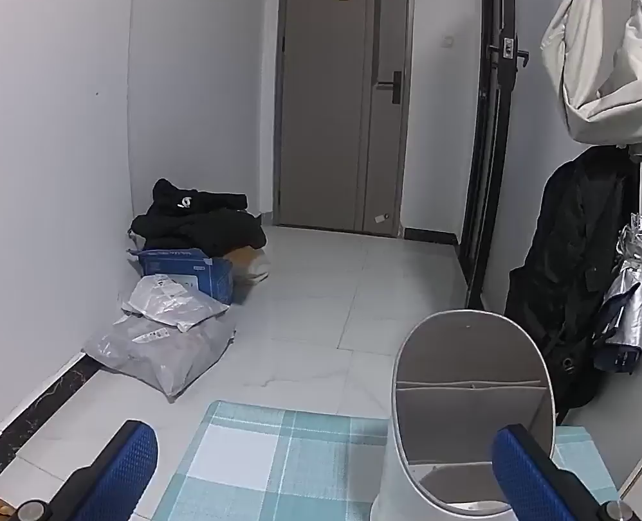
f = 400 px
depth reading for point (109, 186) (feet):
3.7
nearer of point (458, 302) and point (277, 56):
point (458, 302)
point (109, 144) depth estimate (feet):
3.6
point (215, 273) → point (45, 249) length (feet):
2.0
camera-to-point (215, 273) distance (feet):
4.5
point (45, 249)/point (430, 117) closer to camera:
point (45, 249)
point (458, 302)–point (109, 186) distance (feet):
4.9
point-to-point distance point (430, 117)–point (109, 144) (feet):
6.2
